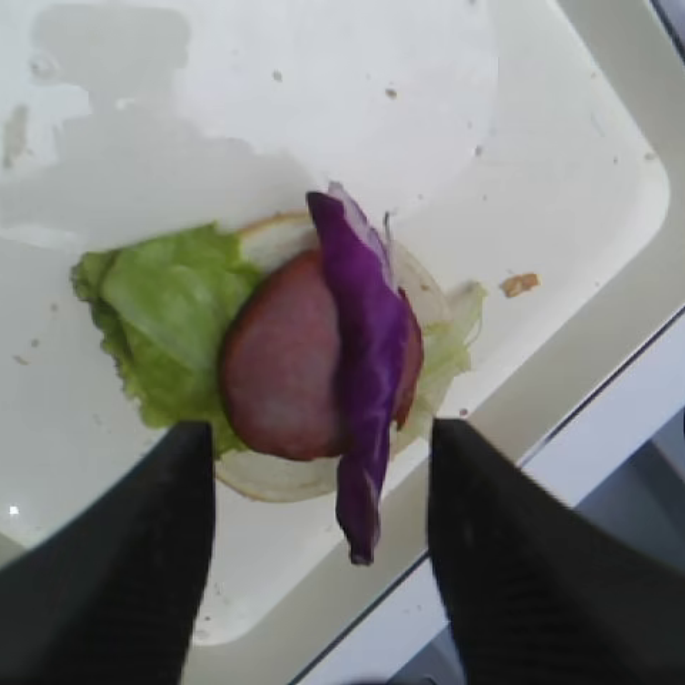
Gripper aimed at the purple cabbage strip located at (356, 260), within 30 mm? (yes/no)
yes
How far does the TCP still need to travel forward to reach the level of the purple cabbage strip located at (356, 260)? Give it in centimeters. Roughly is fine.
7 cm
